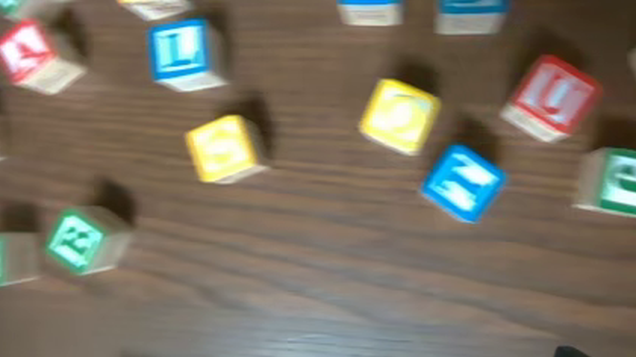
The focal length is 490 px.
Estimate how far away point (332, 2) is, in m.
0.286
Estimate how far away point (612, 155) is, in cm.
23.6
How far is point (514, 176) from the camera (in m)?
0.273
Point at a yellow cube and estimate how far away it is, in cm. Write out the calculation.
Location: (402, 111)
Edges: (369, 103), (429, 129)
Span in the image = sqrt((429 - 369)^2 + (129 - 103)^2) = 65 px
True span: about 3.3 cm
Distance = focal length * true span / span in the image = 490 * 3.3 / 65 = 24.9 cm
